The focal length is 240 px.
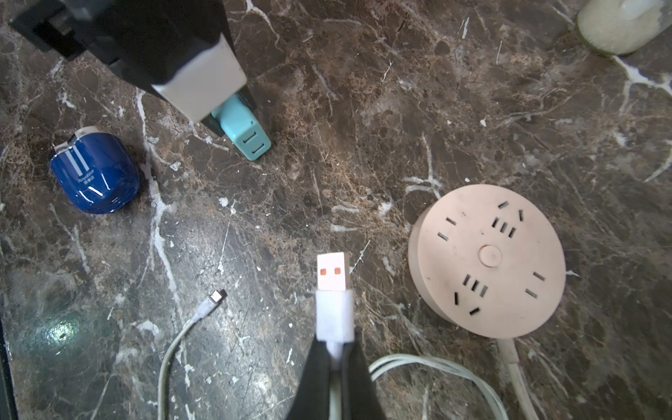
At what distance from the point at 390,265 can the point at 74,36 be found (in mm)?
229

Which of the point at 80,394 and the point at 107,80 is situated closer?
the point at 80,394

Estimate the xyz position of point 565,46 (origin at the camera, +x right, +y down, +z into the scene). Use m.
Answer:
(0.229, -0.152, 0.233)

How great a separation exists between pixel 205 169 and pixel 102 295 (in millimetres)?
135

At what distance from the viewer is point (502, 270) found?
163 mm

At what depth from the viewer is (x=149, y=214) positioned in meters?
0.221

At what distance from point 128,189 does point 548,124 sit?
388mm

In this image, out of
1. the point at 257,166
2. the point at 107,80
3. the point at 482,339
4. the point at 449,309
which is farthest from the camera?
the point at 107,80

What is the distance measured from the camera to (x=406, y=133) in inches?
8.76

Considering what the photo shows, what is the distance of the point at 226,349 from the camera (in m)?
0.191

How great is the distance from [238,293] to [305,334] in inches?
2.58

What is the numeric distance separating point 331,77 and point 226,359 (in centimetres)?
25.9

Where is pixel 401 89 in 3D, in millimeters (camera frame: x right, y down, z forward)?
(66, -111, 233)

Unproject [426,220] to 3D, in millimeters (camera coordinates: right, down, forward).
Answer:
(68, 8, 174)

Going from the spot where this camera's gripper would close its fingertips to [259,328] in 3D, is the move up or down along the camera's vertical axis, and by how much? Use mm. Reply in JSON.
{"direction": "down", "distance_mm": 41}

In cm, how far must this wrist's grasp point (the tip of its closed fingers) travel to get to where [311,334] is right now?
10.5

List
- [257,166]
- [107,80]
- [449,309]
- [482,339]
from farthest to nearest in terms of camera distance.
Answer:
[107,80] → [257,166] → [482,339] → [449,309]

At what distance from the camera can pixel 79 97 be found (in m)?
0.257

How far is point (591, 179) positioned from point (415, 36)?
20.5cm

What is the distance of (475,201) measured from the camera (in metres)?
0.175

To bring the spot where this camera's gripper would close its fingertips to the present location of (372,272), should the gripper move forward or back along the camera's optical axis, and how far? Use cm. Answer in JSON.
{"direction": "forward", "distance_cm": 10.1}

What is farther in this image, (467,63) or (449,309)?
(467,63)

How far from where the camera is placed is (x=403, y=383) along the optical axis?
177 millimetres

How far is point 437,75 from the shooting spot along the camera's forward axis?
23.5 cm

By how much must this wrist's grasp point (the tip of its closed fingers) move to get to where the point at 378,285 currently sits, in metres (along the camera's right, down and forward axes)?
(0.035, 0.008, 0.099)

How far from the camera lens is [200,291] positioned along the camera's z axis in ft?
0.663

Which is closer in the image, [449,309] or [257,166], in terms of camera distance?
[449,309]
